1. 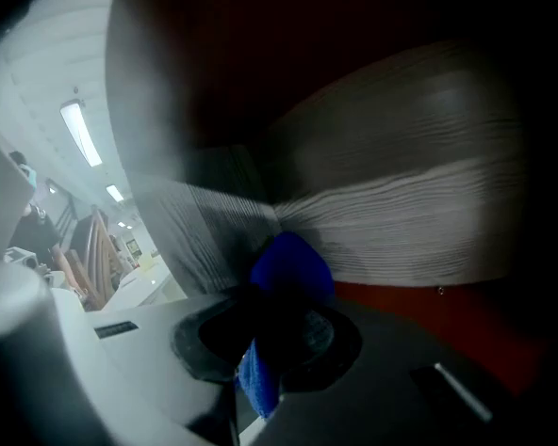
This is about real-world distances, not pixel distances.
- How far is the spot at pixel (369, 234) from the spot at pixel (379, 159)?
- 2.6 in
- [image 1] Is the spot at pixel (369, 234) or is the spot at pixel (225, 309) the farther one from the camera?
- the spot at pixel (369, 234)
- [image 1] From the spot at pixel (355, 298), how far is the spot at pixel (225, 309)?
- 5.3 in
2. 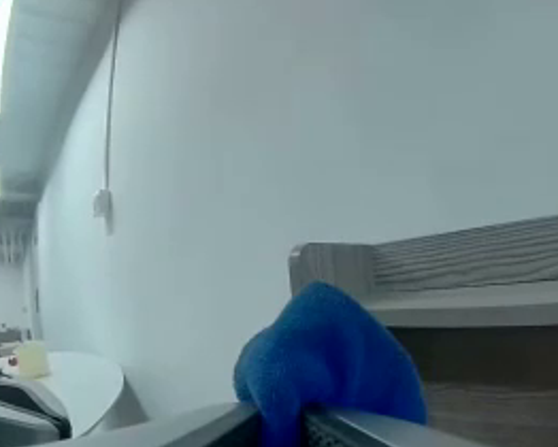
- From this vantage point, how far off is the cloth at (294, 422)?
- 3.7 in
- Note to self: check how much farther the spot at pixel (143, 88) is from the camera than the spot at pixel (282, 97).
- 18.3 in
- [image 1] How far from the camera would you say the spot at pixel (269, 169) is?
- 6.3 in
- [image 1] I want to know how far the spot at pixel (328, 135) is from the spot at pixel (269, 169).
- 3.1 in
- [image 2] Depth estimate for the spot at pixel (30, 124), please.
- 106.7 in
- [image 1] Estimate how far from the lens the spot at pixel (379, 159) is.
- 3.6 in
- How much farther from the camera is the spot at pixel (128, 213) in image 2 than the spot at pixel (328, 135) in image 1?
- 34.0 in
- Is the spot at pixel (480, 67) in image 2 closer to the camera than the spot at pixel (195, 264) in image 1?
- no
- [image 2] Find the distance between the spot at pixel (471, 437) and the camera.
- 9.8 in
